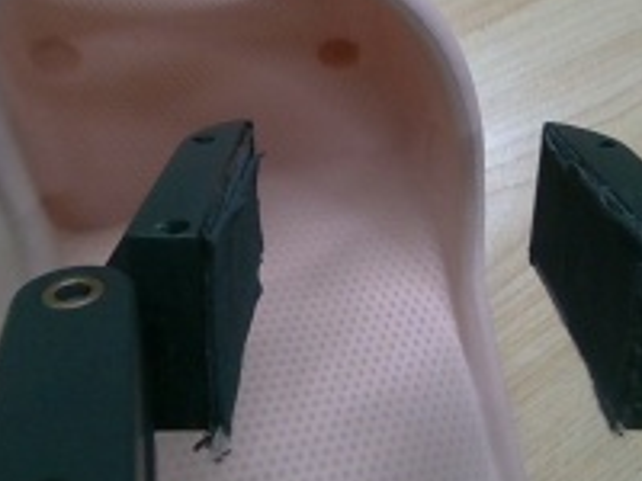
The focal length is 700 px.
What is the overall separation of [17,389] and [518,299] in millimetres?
133

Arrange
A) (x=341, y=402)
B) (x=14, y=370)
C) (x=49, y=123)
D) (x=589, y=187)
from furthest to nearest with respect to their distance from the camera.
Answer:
(x=49, y=123) → (x=341, y=402) → (x=589, y=187) → (x=14, y=370)

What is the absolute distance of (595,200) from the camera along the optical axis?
89mm

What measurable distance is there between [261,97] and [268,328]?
5.6 centimetres

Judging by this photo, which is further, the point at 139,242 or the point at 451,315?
the point at 451,315

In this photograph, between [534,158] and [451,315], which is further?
[534,158]

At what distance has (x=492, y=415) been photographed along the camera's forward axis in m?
0.15

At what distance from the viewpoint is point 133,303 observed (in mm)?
74

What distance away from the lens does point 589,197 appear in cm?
9.1

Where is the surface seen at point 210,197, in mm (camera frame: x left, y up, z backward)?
(13, 5, -86)

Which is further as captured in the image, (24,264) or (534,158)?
(534,158)

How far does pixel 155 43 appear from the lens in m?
0.16

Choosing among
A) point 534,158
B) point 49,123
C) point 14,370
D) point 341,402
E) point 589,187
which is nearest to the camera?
point 14,370

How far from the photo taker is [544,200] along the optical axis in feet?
0.36

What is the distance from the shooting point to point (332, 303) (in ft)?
0.49

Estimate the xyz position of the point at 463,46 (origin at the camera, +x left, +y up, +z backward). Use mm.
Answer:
(-43, 59, -205)

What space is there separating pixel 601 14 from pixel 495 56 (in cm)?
4.8

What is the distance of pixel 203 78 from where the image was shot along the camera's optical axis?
16.5 cm

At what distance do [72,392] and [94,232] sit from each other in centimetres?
9.6

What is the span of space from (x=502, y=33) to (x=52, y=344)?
0.18 metres

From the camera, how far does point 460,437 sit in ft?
0.45

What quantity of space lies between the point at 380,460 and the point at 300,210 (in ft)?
0.20

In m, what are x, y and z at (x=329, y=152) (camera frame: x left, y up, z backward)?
(-0.002, 0.021, -0.165)
